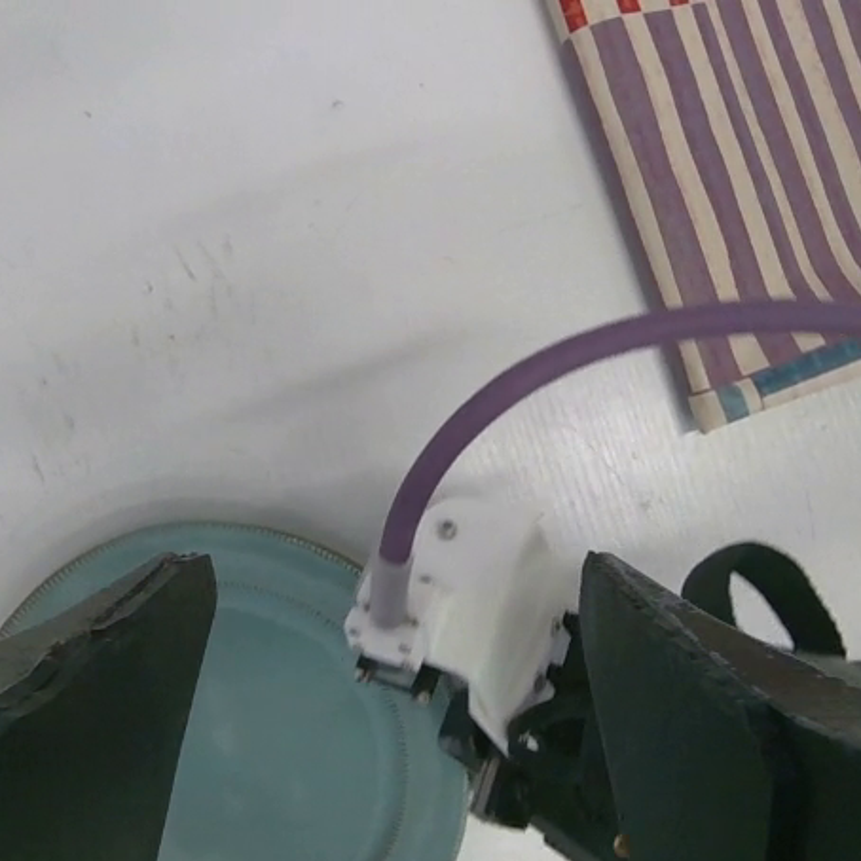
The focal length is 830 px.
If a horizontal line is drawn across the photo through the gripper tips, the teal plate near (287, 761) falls below it.
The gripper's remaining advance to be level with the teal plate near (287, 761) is 66 mm.
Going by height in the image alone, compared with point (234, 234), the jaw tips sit lower.
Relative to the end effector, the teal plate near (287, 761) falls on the left.
